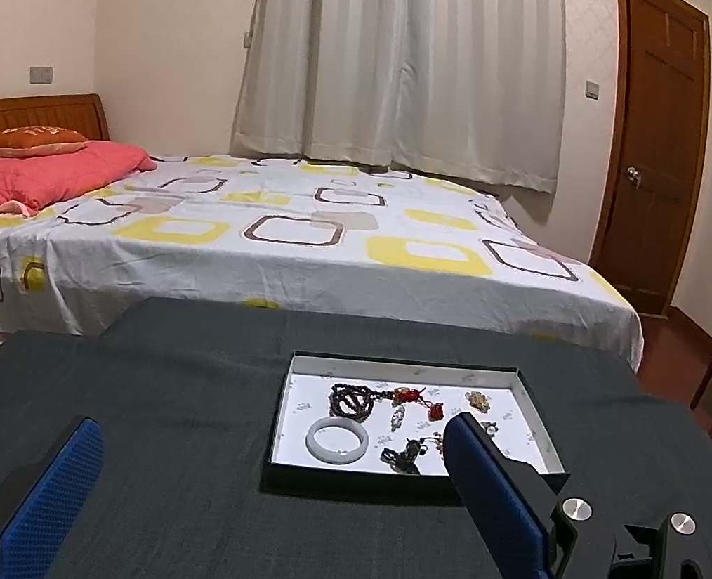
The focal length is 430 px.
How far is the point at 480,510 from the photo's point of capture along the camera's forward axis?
0.091 m

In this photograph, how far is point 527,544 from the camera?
0.228 feet

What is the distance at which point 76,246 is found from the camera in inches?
31.79

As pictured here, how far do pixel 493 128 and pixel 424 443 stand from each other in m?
1.900

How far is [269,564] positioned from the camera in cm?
31.1

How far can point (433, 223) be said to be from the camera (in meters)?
1.196

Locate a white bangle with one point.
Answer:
[339,441]

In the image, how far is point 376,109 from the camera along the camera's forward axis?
1.965 meters

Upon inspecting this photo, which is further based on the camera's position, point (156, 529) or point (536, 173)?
point (536, 173)

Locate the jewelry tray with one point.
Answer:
[413, 372]

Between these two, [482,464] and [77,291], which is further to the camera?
[77,291]

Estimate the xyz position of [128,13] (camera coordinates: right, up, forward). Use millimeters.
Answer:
(-1180, 1569, 1806)

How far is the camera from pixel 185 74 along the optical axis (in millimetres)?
1978

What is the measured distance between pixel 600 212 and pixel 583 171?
0.273 metres

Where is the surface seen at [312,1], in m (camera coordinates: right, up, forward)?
(-0.150, 1.422, 1.799)

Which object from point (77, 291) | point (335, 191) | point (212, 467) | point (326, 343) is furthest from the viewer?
point (335, 191)

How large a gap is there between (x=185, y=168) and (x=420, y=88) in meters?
1.178

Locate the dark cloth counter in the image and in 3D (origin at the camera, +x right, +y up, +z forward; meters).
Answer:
[204,550], at (-0.122, -0.228, 0.310)

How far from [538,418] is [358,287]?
1.390ft

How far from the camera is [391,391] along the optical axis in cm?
56.6
